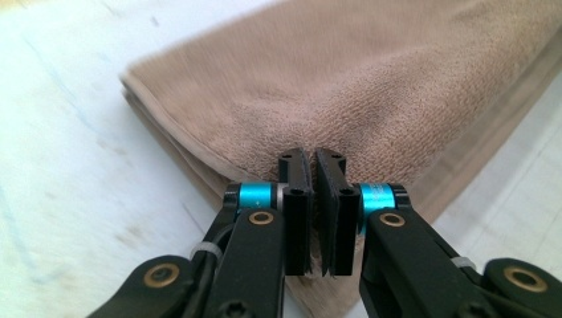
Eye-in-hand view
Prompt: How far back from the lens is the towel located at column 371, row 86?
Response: 171 mm

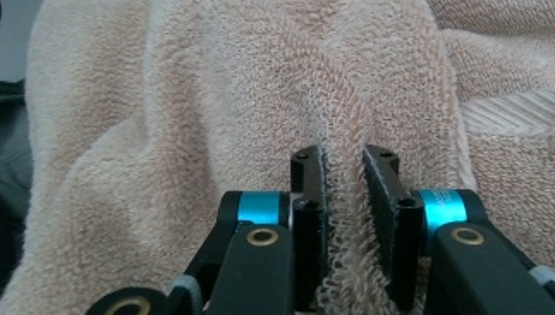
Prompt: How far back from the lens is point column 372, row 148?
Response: 113 mm

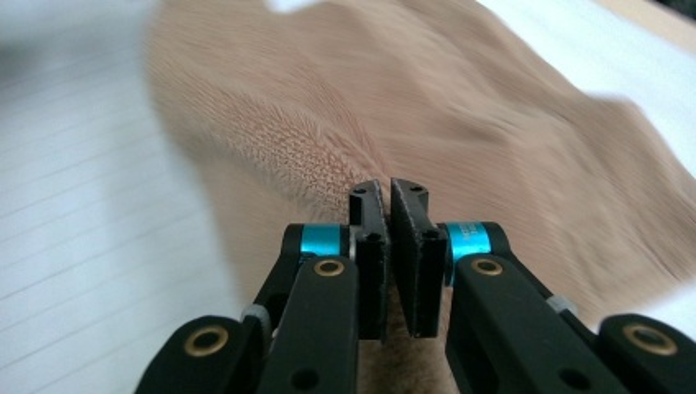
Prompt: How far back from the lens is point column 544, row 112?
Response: 241 mm

